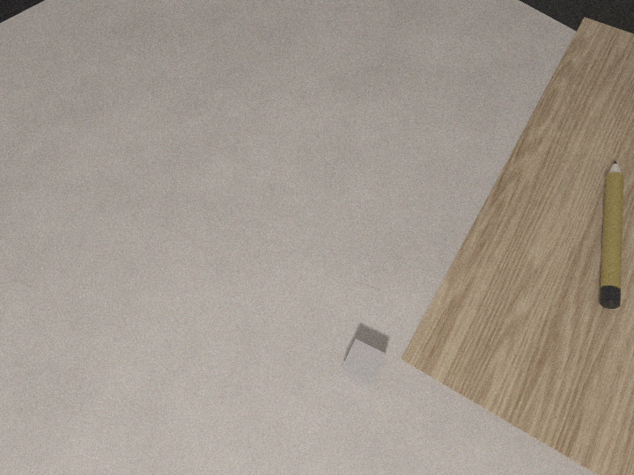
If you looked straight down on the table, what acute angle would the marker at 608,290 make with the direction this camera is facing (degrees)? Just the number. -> 19
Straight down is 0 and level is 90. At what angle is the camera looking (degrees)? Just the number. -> 28
